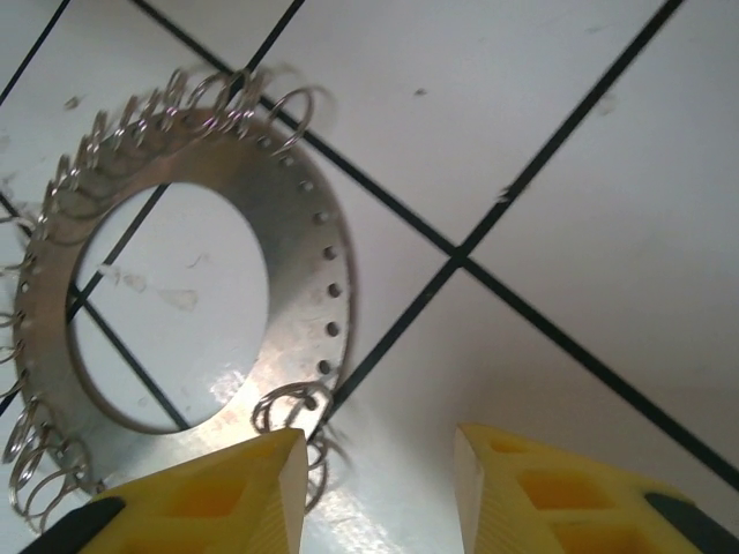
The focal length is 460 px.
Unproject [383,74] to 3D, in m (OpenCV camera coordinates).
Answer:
(0.005, -0.065, 0.142)

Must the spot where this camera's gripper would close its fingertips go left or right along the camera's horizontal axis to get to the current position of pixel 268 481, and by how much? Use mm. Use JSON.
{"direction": "left", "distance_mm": 17}

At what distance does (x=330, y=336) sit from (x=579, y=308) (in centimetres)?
7.0

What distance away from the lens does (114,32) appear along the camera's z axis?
181mm

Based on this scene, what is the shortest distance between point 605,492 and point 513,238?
0.07 m

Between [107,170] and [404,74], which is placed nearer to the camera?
[404,74]

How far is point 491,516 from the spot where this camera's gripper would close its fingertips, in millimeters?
31

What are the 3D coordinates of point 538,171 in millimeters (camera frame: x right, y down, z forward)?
(47, -30, 125)

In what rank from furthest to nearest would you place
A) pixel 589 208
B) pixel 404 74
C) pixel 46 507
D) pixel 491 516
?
pixel 46 507
pixel 404 74
pixel 589 208
pixel 491 516

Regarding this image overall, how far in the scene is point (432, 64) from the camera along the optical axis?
0.14 m

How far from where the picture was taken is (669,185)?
0.376 ft

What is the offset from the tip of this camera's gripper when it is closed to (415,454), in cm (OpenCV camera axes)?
(1.1, 1.4, 3.4)

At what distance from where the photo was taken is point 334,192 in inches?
5.65

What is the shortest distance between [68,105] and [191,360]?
0.398 ft

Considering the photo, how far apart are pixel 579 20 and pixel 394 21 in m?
0.05

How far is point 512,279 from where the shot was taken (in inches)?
4.88

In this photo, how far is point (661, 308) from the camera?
112 mm

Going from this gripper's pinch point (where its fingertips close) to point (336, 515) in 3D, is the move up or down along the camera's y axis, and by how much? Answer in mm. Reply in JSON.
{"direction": "down", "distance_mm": 33}

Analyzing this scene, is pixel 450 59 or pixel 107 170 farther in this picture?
pixel 107 170

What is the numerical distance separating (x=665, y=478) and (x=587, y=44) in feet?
0.37

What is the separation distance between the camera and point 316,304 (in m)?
0.14

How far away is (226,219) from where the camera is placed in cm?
15.5

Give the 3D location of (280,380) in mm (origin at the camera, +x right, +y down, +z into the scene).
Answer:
(-28, 31, 141)

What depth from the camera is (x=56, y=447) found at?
165mm

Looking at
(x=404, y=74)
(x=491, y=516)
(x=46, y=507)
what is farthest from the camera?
(x=46, y=507)

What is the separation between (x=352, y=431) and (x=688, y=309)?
0.09 meters

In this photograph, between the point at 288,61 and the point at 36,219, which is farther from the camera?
the point at 36,219
